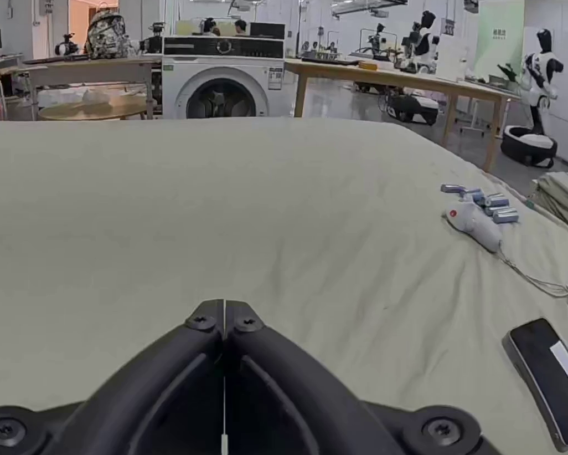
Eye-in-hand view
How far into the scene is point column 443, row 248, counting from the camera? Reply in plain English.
44.7 cm or so.

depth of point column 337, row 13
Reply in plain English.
Looks like 647.4 cm.

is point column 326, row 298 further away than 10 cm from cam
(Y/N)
Y.

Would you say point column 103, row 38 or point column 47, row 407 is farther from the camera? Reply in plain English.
Point column 103, row 38, I'd say.

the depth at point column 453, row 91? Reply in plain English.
Looks like 161.5 cm.

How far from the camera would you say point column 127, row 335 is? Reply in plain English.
Looks like 26.7 cm.

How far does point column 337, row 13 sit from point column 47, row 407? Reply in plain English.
Roughly 836.9 cm in a straight line.

